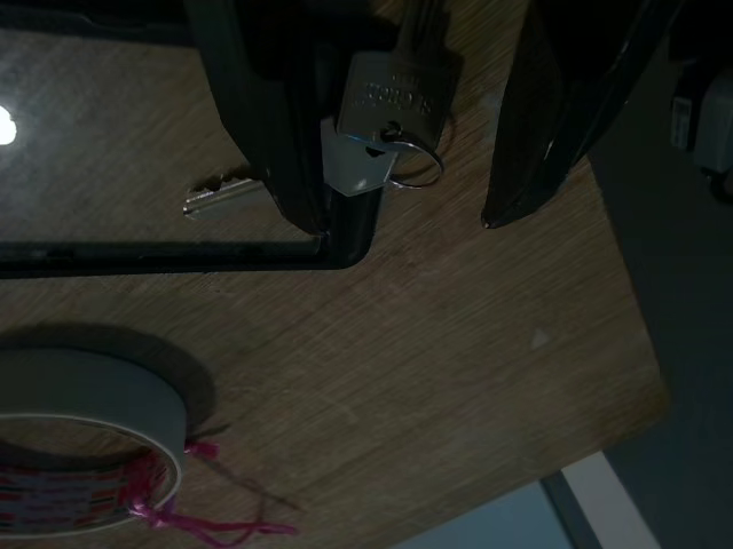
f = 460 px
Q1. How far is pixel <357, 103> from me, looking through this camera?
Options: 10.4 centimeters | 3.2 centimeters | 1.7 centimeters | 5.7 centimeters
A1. 10.4 centimeters

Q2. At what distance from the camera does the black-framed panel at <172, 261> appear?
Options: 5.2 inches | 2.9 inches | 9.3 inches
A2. 5.2 inches

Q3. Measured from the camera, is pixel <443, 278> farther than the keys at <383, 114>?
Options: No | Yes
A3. Yes

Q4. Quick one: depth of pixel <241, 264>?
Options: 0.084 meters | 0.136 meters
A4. 0.136 meters

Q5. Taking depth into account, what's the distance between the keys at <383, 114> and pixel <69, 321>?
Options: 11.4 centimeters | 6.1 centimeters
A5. 11.4 centimeters

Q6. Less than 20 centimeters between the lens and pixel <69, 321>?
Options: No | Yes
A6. Yes

